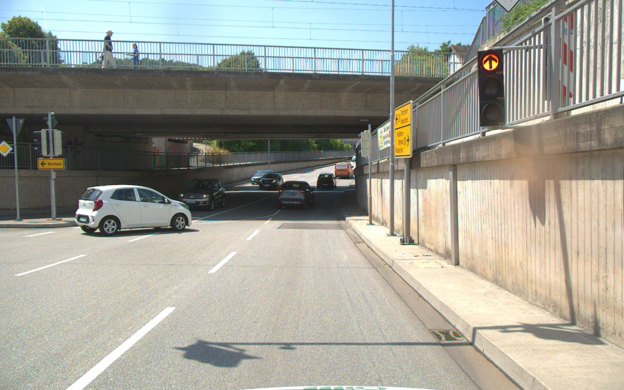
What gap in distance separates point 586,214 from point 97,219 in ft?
46.0

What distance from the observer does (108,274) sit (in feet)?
30.6

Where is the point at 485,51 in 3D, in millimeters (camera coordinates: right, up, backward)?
(2043, 1619, -6366)

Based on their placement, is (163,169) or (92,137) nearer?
(92,137)

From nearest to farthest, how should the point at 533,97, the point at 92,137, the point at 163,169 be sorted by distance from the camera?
the point at 533,97 < the point at 92,137 < the point at 163,169

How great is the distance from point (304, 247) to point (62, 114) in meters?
17.6

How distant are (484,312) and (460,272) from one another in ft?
9.03

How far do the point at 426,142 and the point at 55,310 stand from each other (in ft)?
28.5

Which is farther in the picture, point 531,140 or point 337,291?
point 337,291

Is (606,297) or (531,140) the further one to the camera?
(531,140)

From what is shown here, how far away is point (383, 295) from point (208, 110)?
827 inches

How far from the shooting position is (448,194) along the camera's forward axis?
1035cm

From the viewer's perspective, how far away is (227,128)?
37.6 meters

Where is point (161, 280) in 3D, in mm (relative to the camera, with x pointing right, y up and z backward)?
(-2609, -1417, -8774)

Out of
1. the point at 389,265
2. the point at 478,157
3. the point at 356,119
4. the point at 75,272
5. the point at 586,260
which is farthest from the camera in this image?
the point at 356,119

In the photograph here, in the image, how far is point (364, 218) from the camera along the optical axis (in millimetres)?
22044

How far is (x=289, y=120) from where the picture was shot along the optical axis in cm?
3198

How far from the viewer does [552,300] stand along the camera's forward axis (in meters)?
6.06

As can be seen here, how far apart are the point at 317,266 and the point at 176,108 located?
60.9 feet

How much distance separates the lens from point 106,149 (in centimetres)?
3822

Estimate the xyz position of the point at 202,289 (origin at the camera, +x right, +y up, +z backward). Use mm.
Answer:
(-1752, -1424, -8063)

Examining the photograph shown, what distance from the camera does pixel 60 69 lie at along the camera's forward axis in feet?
86.2

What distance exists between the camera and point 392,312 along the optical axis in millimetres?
6728
